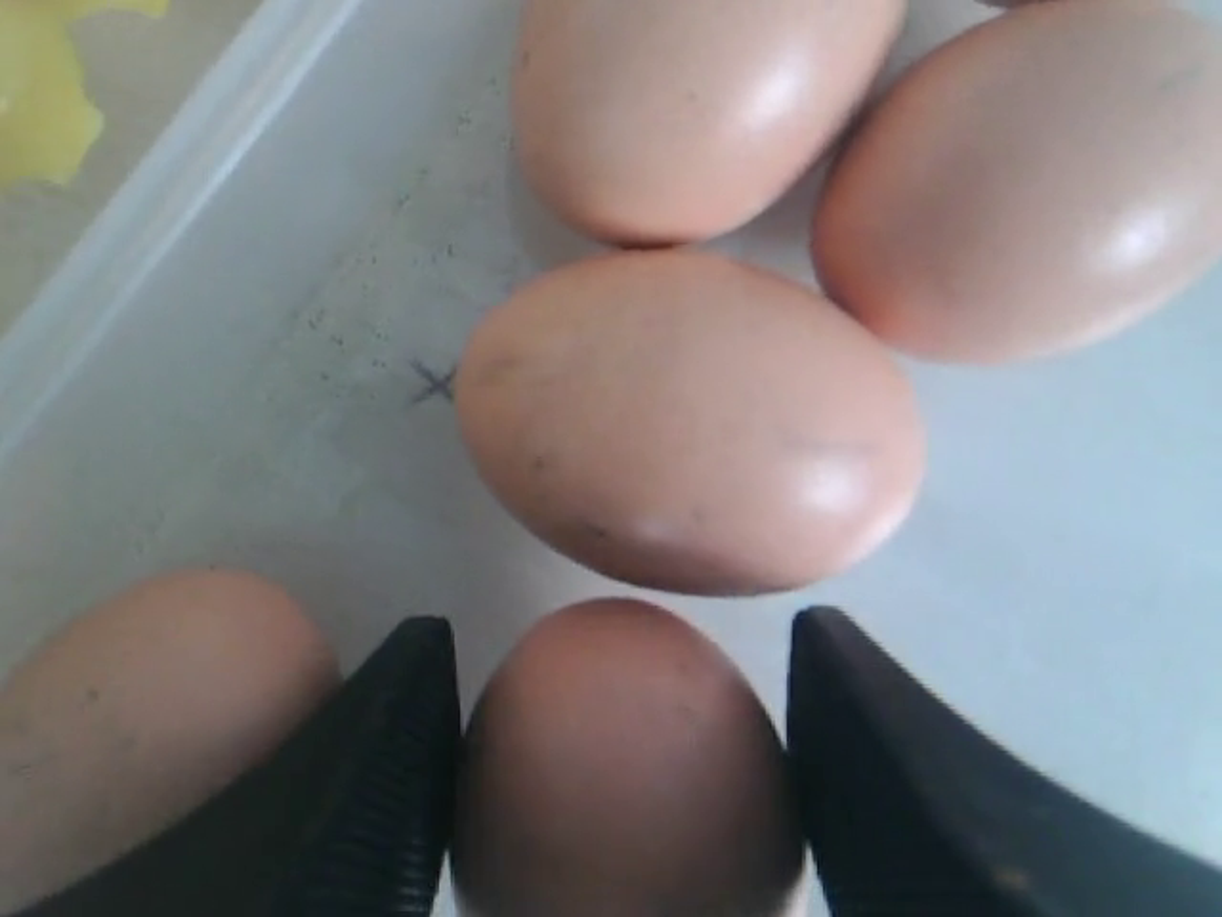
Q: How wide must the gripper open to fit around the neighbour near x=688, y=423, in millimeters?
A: Close to 40 mm.
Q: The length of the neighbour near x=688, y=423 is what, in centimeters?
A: close to 6 cm
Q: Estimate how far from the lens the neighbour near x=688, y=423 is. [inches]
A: It's 4 in away.
